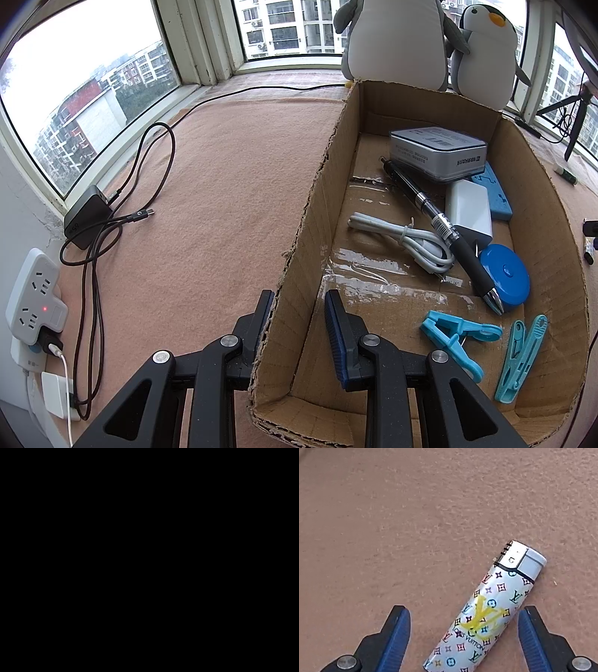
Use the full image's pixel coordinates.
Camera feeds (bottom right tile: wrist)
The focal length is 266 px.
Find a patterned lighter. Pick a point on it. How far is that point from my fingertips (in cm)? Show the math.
Where the fingertips would meet: at (465, 617), depth ≈ 12.9 cm
Patterned lighter: at (484, 614), depth ≈ 12.6 cm
Ahead = object depth - fingertip depth = 12.6 - 12.9 = -0.3 cm
Right of the fingertips ≈ 0.9 cm
Down from the fingertips ≈ -0.2 cm
Distance = √(ahead² + right² + down²) = √((-0.3)² + 0.9² + (-0.2)²) = 1.0 cm
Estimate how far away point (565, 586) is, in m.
0.132
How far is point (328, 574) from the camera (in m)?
0.163
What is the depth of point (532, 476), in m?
0.154
